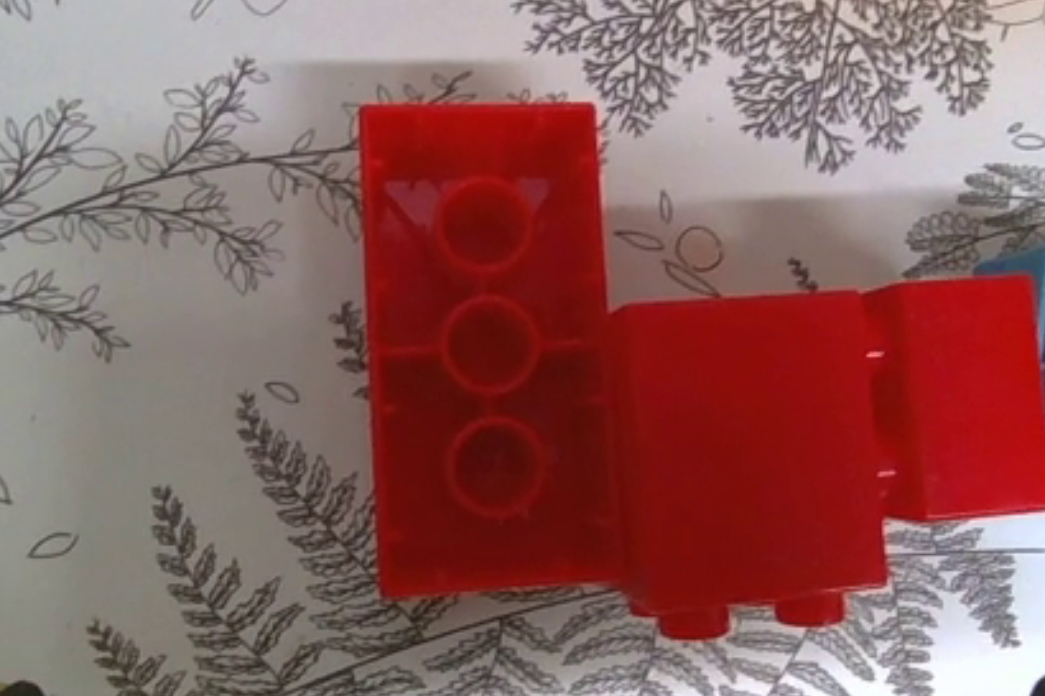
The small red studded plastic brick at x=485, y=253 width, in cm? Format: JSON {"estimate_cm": 3.0}
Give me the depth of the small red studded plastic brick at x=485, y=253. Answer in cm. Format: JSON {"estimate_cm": 13.3}
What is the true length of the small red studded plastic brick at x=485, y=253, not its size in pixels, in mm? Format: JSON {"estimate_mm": 63}
